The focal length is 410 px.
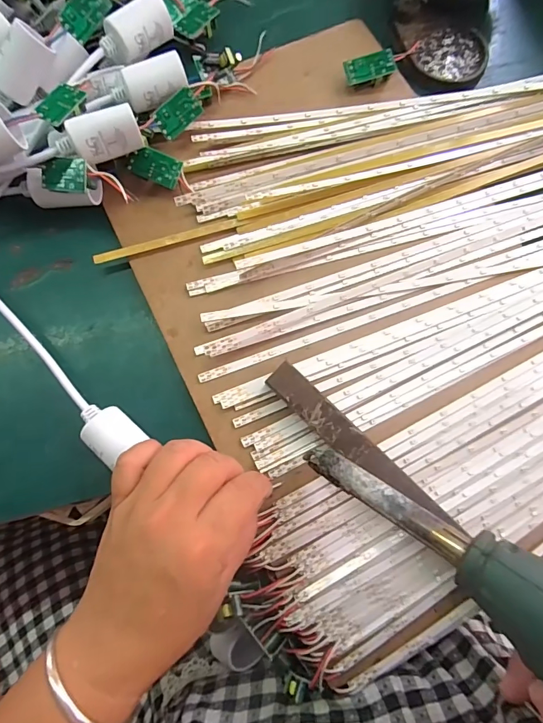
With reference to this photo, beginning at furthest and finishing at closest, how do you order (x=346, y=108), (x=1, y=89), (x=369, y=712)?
(x=346, y=108), (x=1, y=89), (x=369, y=712)

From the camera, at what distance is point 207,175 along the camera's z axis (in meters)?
0.31

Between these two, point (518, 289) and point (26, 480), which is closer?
point (26, 480)

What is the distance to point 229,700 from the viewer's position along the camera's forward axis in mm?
280

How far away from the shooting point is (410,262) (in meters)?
0.30

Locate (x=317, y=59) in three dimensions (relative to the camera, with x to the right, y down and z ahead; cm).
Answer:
(3.8, -24.9, 33.6)

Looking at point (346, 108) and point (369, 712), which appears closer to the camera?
point (369, 712)

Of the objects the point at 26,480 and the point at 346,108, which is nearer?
the point at 26,480

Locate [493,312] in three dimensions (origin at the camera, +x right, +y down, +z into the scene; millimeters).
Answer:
(157, -35, 289)

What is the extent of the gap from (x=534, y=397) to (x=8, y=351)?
363 millimetres

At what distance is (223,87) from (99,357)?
23.4 cm

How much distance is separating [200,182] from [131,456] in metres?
0.20

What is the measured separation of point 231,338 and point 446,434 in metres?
0.16

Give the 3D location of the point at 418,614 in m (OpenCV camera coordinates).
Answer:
(0.091, 0.157, 0.253)

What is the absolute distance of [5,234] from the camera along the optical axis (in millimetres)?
306

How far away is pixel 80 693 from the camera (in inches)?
7.61

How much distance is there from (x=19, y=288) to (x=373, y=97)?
0.31 meters

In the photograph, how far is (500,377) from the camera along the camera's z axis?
0.922 ft

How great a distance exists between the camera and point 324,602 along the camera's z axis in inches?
10.07

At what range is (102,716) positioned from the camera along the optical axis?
195 millimetres

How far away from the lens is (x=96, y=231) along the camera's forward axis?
0.30m

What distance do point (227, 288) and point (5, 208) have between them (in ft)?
0.60

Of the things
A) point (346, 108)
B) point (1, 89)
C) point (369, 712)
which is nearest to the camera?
point (369, 712)
